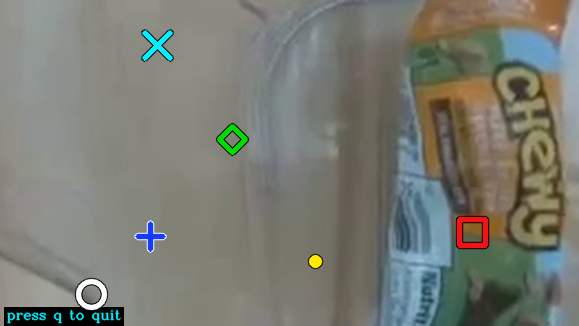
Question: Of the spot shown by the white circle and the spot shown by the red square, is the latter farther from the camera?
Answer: No.

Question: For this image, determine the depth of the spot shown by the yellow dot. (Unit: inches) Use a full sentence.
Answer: The spot shown by the yellow dot has a depth from the camera of 6.4 inches.

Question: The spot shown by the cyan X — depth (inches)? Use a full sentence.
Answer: The spot shown by the cyan X sits 6.4 inches from the camera.

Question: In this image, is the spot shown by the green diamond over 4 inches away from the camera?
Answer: Yes.

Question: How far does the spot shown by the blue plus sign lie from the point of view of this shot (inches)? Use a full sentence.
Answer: The spot shown by the blue plus sign has a depth from the camera of 6.6 inches.

